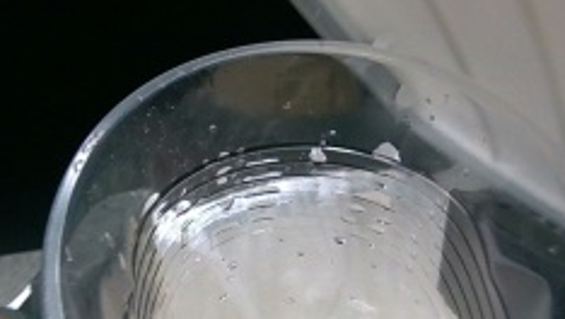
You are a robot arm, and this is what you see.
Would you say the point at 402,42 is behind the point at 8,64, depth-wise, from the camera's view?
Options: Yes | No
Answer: No
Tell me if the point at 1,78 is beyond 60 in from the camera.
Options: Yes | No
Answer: No
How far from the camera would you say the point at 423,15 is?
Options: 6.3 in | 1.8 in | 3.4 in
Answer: 6.3 in
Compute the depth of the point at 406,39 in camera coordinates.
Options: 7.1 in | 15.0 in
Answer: 7.1 in
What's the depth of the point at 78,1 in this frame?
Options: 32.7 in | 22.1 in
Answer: 22.1 in
